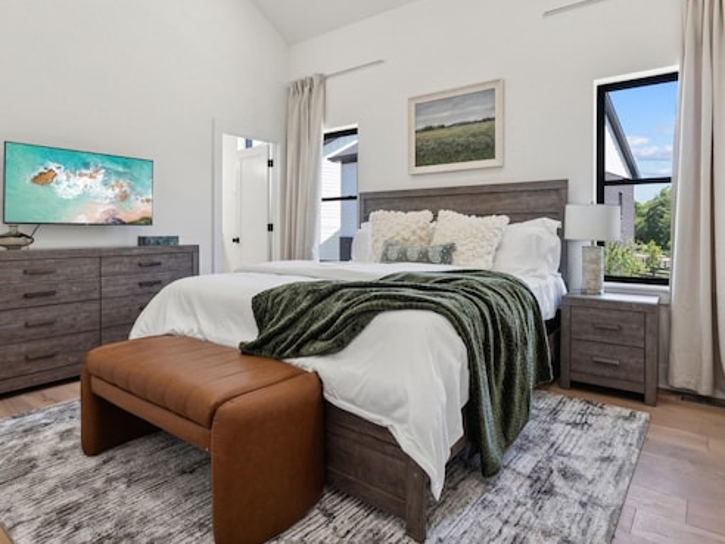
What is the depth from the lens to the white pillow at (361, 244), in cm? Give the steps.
Edge pixels: (363, 222), (361, 262)
Physical span parallel to the image plane ≈ 34.2 cm
Span in pixels = sqrt((363 - 361)^2 + (262 - 222)^2) = 40 px
Focal length ≈ 450 px
Depth = focal length * physical span / span in pixels = 450 * 34.2 / 40 = 384.8 cm
